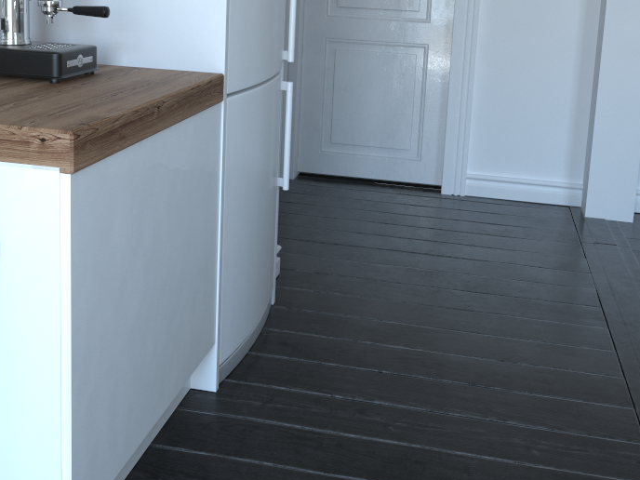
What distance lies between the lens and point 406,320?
2832mm

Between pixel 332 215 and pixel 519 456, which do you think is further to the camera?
pixel 332 215

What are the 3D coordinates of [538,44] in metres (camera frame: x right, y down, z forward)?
(1.10, -0.97, 4.01)

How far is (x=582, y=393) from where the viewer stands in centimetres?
244

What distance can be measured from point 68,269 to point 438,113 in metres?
3.13

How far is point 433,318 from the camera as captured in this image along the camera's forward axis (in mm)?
2858

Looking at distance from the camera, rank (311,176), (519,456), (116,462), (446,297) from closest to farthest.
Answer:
(116,462), (519,456), (446,297), (311,176)

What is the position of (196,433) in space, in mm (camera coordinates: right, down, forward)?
(-306, 473, 2150)

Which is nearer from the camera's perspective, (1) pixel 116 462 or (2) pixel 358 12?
(1) pixel 116 462

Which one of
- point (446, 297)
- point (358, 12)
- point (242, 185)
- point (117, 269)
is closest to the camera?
point (117, 269)

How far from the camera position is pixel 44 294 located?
1428 mm

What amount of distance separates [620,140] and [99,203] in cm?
305

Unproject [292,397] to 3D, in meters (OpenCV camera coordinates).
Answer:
(-0.07, 0.42, 2.33)

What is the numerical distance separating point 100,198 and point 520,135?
3.08 metres

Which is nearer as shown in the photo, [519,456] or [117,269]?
[117,269]

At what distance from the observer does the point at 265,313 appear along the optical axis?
275cm

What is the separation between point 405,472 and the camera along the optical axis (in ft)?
6.70

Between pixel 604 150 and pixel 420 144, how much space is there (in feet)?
3.06

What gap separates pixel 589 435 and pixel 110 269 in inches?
53.2

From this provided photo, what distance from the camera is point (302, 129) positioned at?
4.45 m

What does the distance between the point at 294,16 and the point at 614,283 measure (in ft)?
5.39

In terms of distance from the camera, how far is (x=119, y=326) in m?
1.64

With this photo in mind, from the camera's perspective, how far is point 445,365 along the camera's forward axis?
255 centimetres
